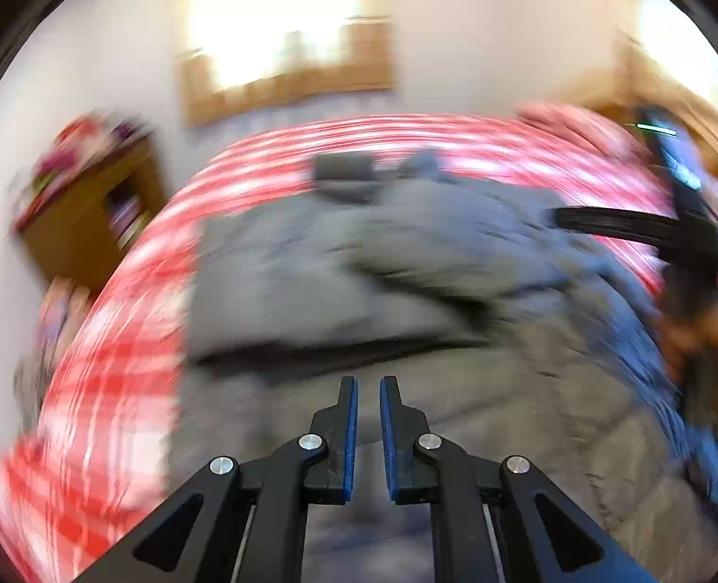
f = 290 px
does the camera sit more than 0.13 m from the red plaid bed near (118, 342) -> yep
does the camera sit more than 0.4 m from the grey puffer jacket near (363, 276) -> nope
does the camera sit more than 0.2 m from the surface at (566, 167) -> yep
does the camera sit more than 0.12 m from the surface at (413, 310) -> yep
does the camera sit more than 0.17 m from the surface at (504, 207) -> yep
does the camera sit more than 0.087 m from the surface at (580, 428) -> yep
